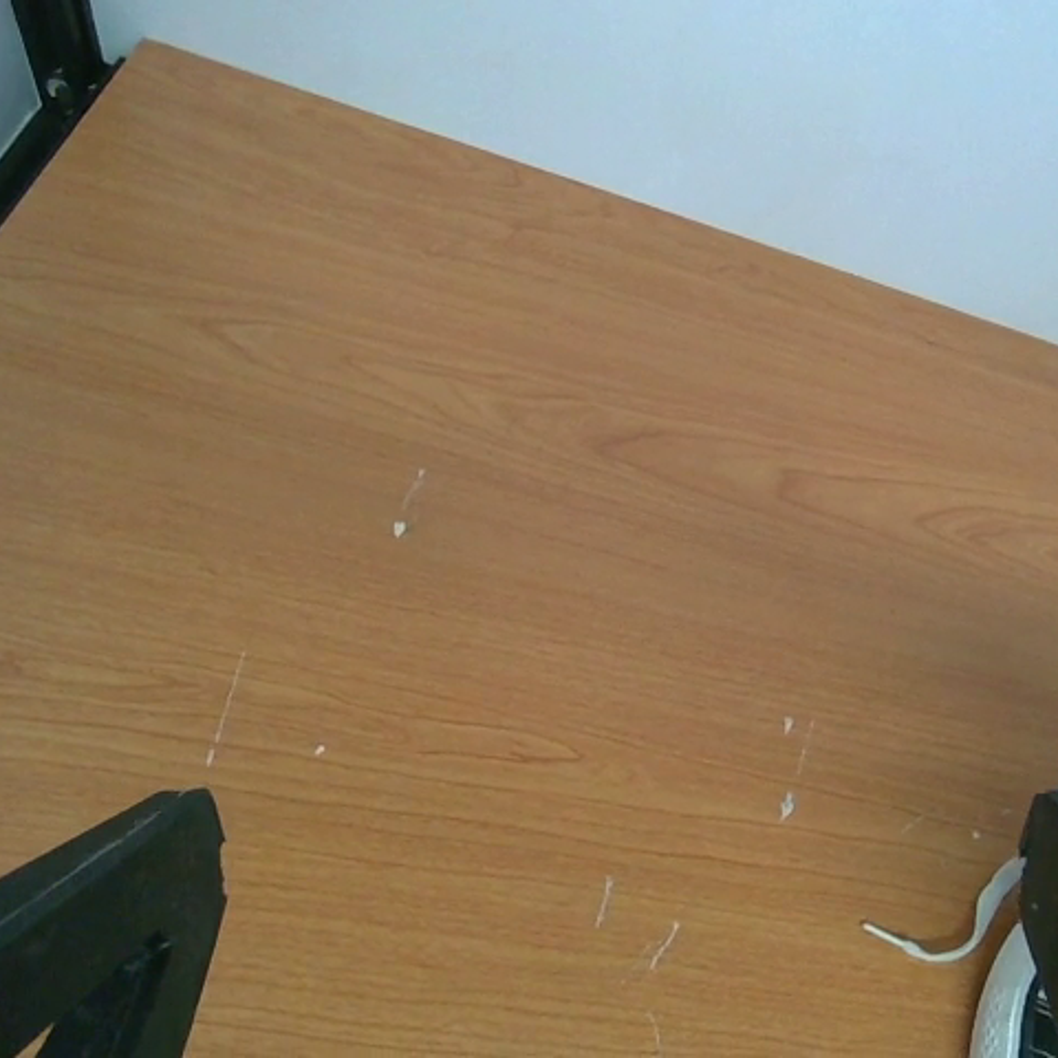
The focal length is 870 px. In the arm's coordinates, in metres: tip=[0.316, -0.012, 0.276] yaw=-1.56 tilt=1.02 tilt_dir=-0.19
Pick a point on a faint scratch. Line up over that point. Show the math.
Faint scratch: pixel (243, 651)
Spot straight below the gripper: (394, 994)
Offset right in the picture ≈ -0.077 m
Offset up in the picture ≈ 0.124 m
Picture right, in the arm's axes = (cos(yaw), sin(yaw)) = (cos(-1.56), sin(-1.56)) = (0.011, -1.000)
Picture up, in the arm's axes = (-sin(yaw), cos(yaw)) = (1.000, 0.011)
Move = offset right × picture right + offset up × picture up = -0.077 × (0.011, -1.000) + 0.124 × (1.000, 0.011) = (0.123, 0.078) m
New position = tip + move = (0.316, -0.012) + (0.123, 0.078) = (0.439, 0.066) m
Distance to move = √(0.123² + 0.078²) = 0.146 m
Already lined up (within 0.02 m)? 0.146 ≥ 0.02, so no
